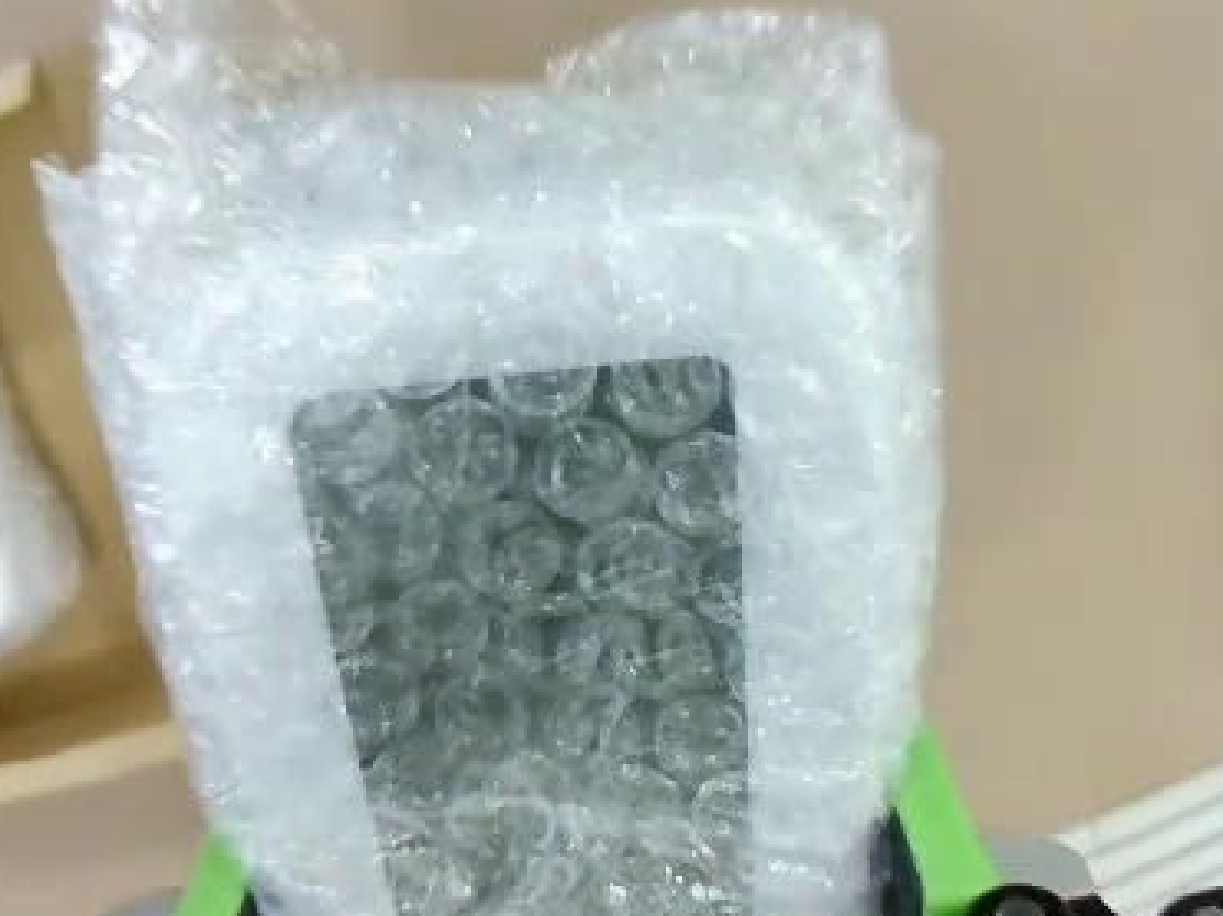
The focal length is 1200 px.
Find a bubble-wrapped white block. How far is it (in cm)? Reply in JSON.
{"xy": [515, 403], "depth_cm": 10.3}
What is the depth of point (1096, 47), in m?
0.434
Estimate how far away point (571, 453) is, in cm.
10.5
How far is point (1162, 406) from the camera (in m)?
0.471
